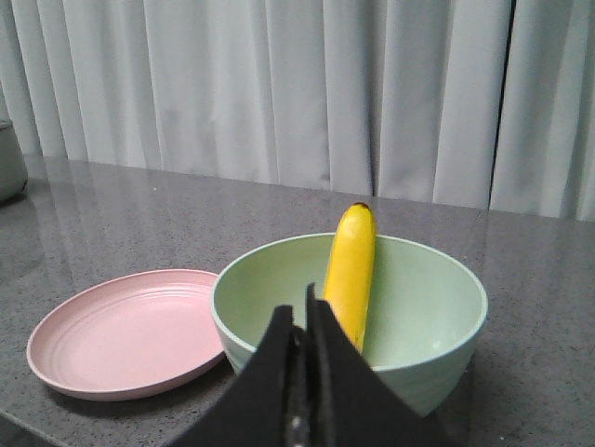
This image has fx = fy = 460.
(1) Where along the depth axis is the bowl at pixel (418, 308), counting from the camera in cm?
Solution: 40.1cm
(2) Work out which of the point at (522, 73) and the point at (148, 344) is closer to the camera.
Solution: The point at (148, 344)
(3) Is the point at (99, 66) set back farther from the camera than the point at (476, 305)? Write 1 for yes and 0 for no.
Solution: 1
